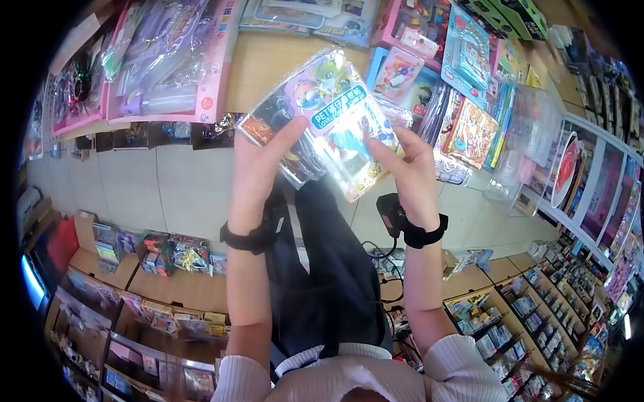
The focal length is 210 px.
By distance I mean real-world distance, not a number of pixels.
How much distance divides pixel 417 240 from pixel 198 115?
327 millimetres

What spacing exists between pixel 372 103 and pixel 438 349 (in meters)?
0.334

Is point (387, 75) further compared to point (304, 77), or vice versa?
point (387, 75)

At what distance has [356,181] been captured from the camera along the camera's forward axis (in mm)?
237

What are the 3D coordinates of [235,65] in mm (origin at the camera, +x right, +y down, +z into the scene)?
(-125, -191, 234)

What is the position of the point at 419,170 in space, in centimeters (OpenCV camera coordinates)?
(10.5, -3.4, 21.1)

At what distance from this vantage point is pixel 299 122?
182 millimetres

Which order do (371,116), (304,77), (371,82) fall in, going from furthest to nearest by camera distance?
(371,82), (371,116), (304,77)

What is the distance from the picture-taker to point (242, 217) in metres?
0.215

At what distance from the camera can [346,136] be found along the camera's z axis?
0.213m

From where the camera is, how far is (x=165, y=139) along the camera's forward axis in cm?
72.7

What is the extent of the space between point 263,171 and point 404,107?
0.250 meters

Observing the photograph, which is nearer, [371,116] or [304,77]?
[304,77]

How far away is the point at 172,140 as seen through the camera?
0.725m

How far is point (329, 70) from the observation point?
0.179 meters

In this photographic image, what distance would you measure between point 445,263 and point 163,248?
6.523 ft

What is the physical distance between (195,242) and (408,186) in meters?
1.248

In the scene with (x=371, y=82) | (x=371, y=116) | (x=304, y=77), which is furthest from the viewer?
(x=371, y=82)

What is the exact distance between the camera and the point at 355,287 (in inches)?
18.98

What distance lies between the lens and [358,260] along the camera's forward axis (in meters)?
0.556

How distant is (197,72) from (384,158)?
246 millimetres

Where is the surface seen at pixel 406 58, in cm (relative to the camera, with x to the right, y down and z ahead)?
(11.3, -20.2, 22.7)
